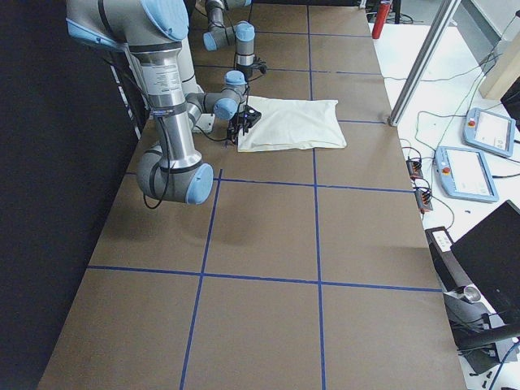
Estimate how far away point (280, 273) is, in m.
1.022
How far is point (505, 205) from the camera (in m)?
0.792
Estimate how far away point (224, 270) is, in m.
1.027
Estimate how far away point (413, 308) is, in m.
0.957
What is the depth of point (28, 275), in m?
0.833
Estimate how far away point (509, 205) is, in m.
0.783
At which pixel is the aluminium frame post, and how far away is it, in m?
(430, 49), 1.115 m
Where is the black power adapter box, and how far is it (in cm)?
(451, 274), 106.7 cm
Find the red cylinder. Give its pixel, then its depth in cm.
(382, 17), 197.5 cm
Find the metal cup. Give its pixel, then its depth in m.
(472, 294), 1.060 m
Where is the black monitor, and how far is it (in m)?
(489, 254), 0.870 m
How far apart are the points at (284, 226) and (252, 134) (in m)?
0.483
